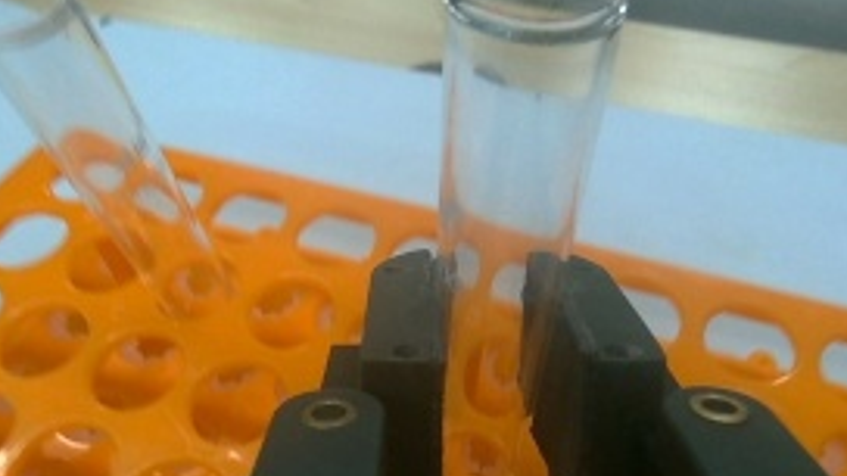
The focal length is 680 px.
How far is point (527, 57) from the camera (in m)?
0.061
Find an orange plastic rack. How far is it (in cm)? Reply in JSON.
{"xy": [7, 396], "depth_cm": 12.8}
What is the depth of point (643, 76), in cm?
30.8
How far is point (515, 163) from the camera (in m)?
0.069
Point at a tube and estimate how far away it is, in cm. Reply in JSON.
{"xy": [20, 20], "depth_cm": 8.4}
